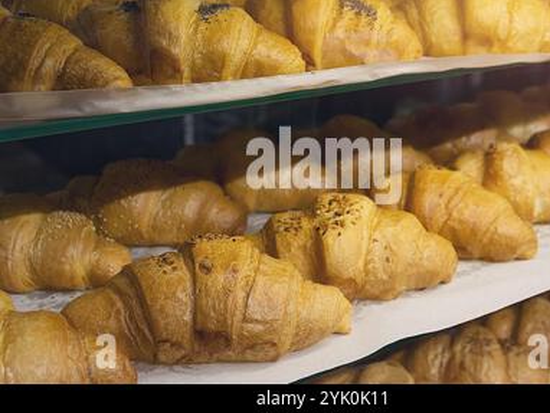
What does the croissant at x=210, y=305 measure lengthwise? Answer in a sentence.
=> Measured end to end, the croissant at x=210, y=305 is approximately 0.140 m.
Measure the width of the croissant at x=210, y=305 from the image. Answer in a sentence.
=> A gripper closing on the croissant at x=210, y=305 needs an opening of about 0.061 m.
